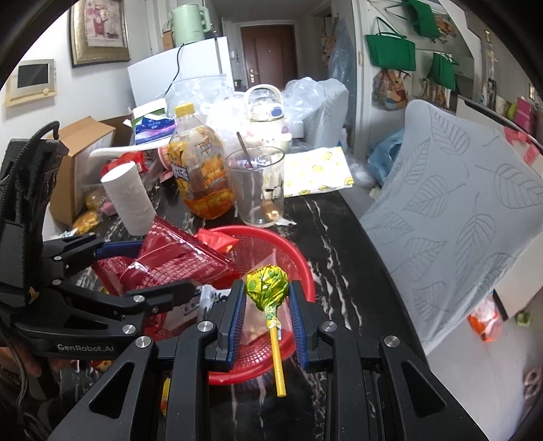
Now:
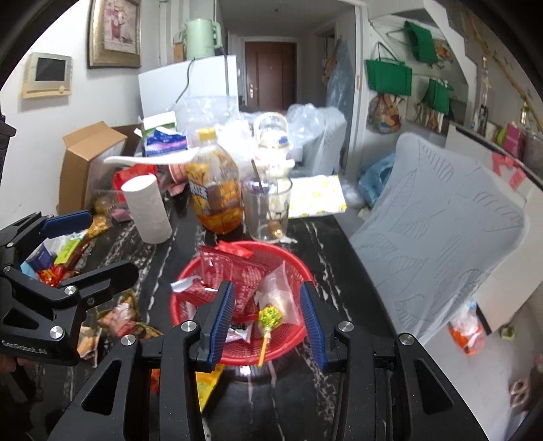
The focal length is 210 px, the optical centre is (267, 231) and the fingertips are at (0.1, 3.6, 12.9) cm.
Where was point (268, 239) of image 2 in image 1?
[263, 222]
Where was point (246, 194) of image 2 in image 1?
[232, 171]
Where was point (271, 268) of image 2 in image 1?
[261, 256]
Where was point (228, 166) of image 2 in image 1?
[210, 141]
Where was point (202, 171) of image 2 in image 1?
[179, 150]
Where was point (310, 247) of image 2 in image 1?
[311, 230]
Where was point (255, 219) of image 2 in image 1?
[247, 200]
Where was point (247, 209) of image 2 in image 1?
[235, 189]
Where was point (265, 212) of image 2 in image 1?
[259, 192]
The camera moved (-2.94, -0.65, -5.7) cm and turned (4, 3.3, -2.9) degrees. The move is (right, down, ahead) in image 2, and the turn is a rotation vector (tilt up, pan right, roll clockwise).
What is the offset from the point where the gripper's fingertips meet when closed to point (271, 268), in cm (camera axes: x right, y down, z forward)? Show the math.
Same point in image 1: (261, 256)
Lens distortion: small
With the camera's turn undone = (261, 256) rotated by (-4, -3.3, 2.9) degrees = (247, 270)
Parallax in x = 247 − 271 = -24 px
Pixels from centre = 247 − 267 = -20 px
Depth = (focal length × move right − pixels from centre × move ahead) ÷ parallax = (210 × (-2.94) − (-20) × (-5.7)) ÷ (-24) = (-617.4 − 114) ÷ (-24) = -731.4 ÷ (-24) = 30.5 cm
Right of the camera = (x − centre x) × depth ÷ focal length = (271 − 267) × 30.5 ÷ 210 = 0.6 cm
Down from the camera = (y − centre y) × depth ÷ focal length = (268 − 231) × 30.5 ÷ 210 = 5.4 cm
From the fingertips = (right, down, depth) − fingertips = (0.6, 5.4, 30.5) − (0.1, 3.6, 12.9) = (0.5, 1.8, 17.6) cm
Between the fingers? no
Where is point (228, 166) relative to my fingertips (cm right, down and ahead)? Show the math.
Same point in image 1: (210, 141)
Lens distortion: too large to triangulate
Depth by eye ≈ 34.1 cm
Right of the camera ≈ -6.6 cm
Down from the camera ≈ -11.2 cm
From the fingertips = (right, down, depth) − fingertips = (-6.6, -11.2, 34.1) − (0.1, 3.6, 12.9) = (-6.7, -14.8, 21.2) cm
Between the fingers? no
